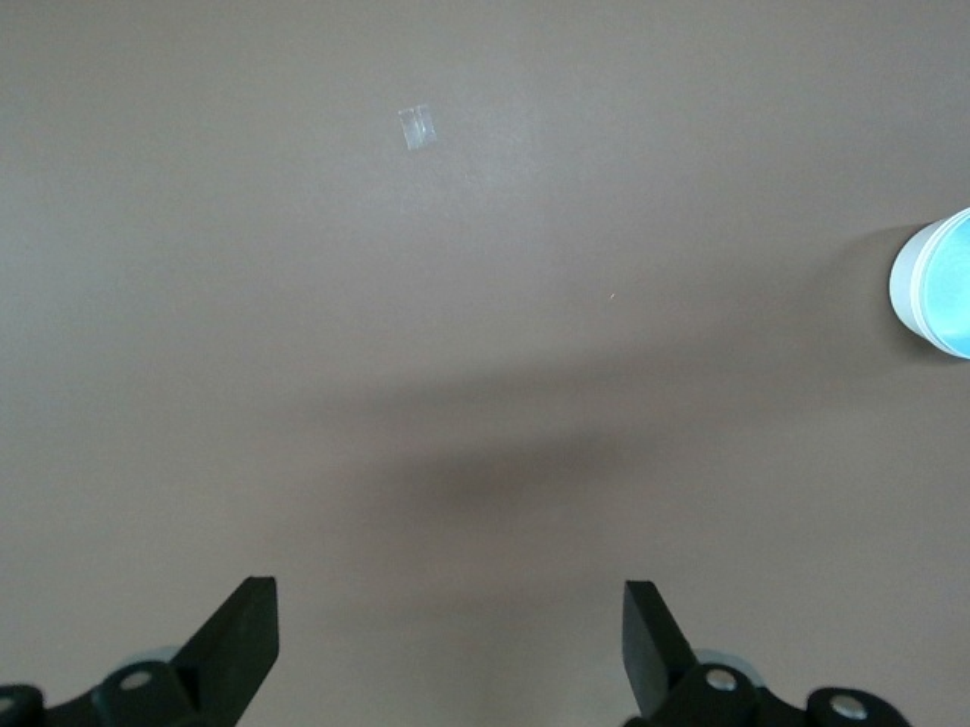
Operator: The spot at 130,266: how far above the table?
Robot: 0mm
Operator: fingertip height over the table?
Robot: 339mm
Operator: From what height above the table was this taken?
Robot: 487mm
